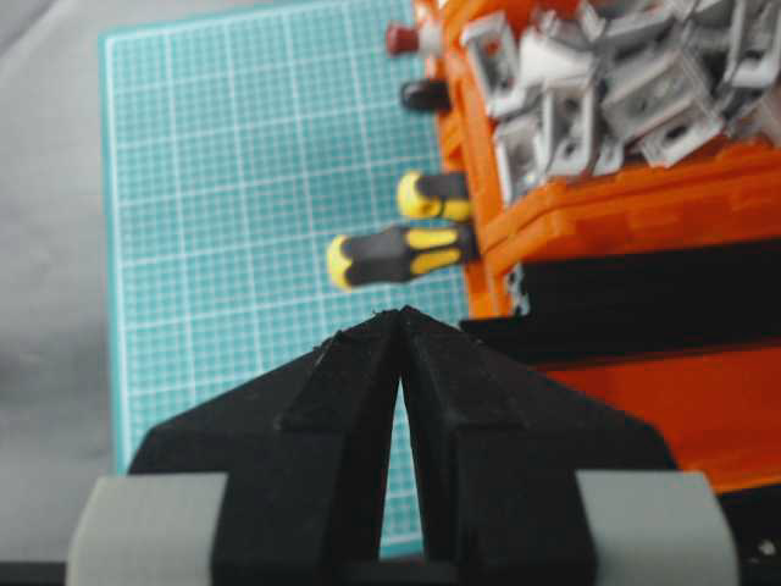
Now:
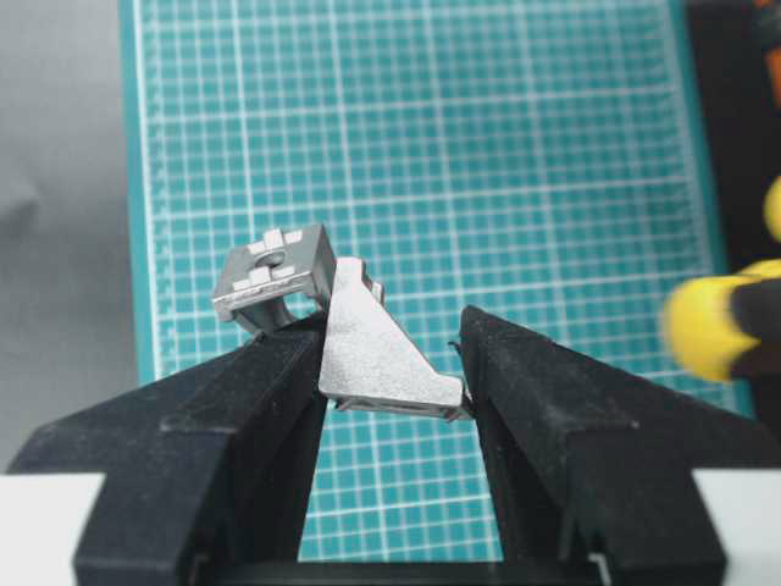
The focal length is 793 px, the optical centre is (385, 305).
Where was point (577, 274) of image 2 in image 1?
hidden
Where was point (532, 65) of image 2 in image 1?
[369, 144]
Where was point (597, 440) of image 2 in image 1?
on the gripper
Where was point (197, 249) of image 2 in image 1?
[149, 281]
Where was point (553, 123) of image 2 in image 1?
[383, 181]
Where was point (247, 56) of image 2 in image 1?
[181, 158]
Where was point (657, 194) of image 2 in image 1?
hidden
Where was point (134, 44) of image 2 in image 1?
[111, 158]
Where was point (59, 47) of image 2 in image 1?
[66, 164]
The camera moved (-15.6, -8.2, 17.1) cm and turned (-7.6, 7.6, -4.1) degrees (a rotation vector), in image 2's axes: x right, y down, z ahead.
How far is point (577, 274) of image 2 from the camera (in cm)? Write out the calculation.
Match in image 1: hidden, so can't triangulate
Estimated depth: about 39.7 cm
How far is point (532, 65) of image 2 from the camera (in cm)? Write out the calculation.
Match in image 1: (369, 144)
Lens distortion: small
Corrected for the turn = (369, 144) rotated by (7.6, -7.6, 4.1) degrees = (276, 24)
Shift in x = 276 - 532 = -256 px
Pixels from centre = 276 - 385 = -109 px
Depth = (focal length * move right - pixels from centre * move ahead) / shift = (793 * (-15.6) - (-109) * 17.1) / (-256) = (-12370.8 - (-1863.9)) / (-256) = -10506.9 / (-256) = 41.0 cm
